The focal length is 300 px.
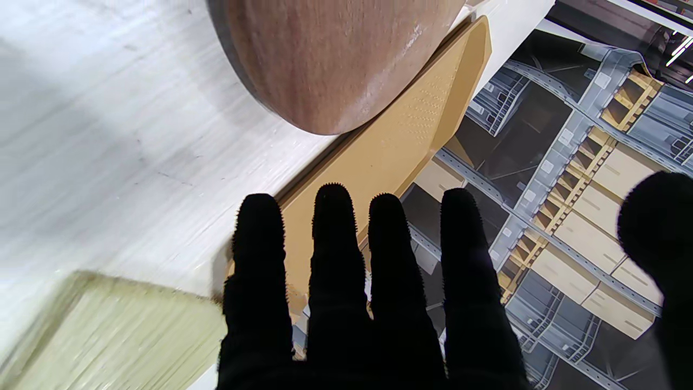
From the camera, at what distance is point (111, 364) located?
0.538 feet

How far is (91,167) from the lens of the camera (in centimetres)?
10.6

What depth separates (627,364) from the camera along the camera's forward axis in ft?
1.884

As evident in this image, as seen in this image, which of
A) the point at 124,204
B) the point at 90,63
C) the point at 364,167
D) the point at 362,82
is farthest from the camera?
the point at 364,167

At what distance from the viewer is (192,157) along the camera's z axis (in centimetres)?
13.9

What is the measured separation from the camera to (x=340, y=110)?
7.34 inches

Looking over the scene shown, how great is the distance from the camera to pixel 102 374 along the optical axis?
6.35 inches

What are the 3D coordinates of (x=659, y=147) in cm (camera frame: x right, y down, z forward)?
(74.2, -11.2, 70.1)

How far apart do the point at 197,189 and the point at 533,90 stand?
85.6 centimetres

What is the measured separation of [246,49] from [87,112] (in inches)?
2.23

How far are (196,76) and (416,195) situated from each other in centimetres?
62.1

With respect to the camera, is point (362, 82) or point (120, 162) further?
point (362, 82)

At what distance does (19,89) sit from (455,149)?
73.4cm

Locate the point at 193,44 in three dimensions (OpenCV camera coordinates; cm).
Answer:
(-5.9, -5.5, 10.9)

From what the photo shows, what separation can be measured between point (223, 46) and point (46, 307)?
132 millimetres

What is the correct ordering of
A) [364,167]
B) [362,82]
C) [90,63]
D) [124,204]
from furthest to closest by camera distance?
[364,167] → [362,82] → [124,204] → [90,63]

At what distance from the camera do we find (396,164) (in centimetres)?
41.8

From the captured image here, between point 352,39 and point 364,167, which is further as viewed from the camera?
point 364,167

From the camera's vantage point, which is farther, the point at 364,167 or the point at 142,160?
the point at 364,167

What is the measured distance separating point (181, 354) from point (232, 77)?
0.214 meters

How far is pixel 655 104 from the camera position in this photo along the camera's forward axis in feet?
2.405

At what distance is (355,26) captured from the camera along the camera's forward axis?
0.147m

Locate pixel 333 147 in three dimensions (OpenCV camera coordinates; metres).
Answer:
(-0.015, -0.037, 0.239)
